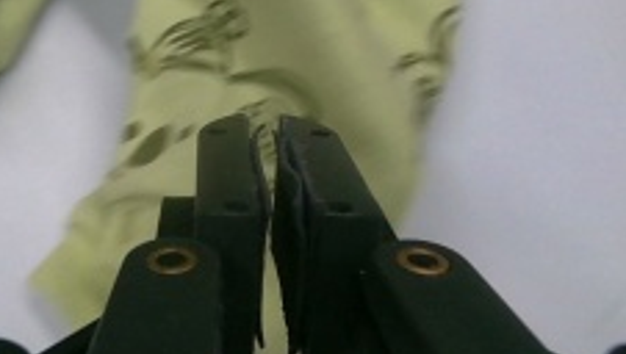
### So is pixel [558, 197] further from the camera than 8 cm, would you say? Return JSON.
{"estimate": true}

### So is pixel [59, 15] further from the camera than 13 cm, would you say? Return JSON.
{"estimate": true}

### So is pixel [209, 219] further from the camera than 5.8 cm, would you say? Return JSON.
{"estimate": true}

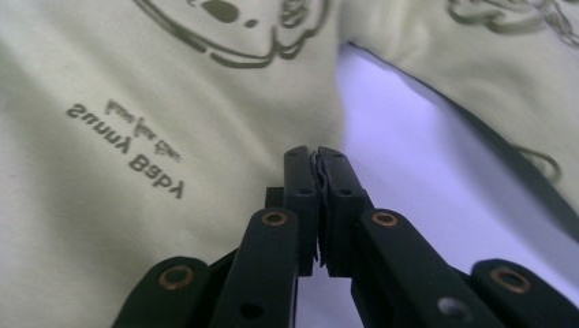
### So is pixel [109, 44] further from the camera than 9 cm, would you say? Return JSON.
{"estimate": true}

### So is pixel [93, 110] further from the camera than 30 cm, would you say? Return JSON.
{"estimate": false}

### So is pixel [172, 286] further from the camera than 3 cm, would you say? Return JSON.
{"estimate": true}

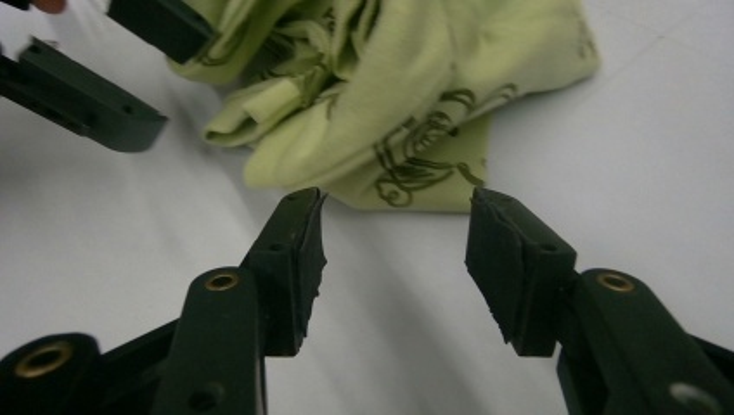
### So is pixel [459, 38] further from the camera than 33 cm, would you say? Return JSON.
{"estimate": false}

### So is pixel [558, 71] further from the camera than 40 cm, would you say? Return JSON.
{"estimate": false}

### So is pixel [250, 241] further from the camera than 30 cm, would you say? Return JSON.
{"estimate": false}

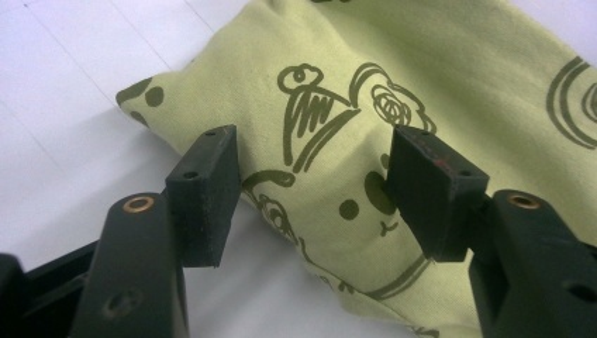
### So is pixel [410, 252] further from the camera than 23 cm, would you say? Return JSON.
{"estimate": false}

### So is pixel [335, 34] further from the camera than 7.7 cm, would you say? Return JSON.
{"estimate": true}

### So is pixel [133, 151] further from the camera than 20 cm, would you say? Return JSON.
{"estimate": false}

